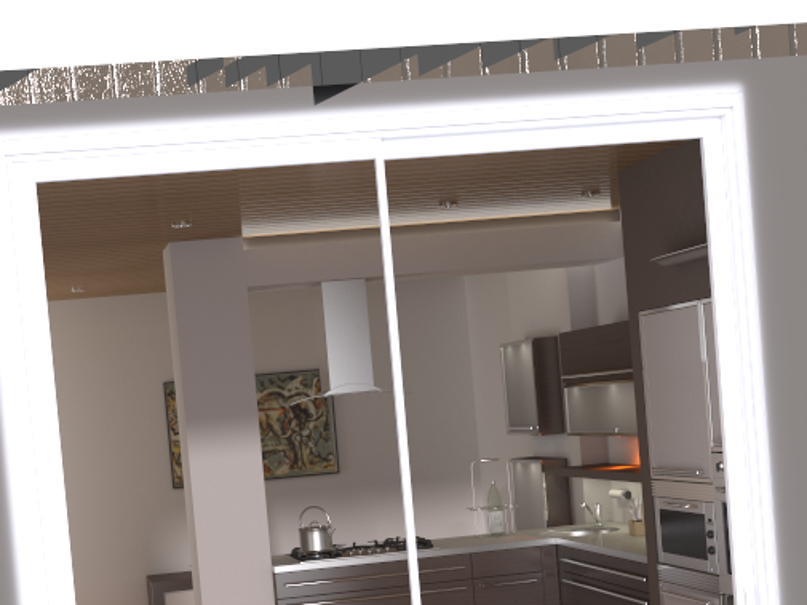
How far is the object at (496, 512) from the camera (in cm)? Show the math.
Edge pixels: (494, 482), (496, 534)
Physical span: about 30.2 cm
Span in the image = sqrt((496 - 494)^2 + (534 - 482)^2) = 52 px
Focal length: about 1420 px
Distance from the camera = focal length * physical span / span in the image = 1420 * 30.2 / 52 = 824.7 cm
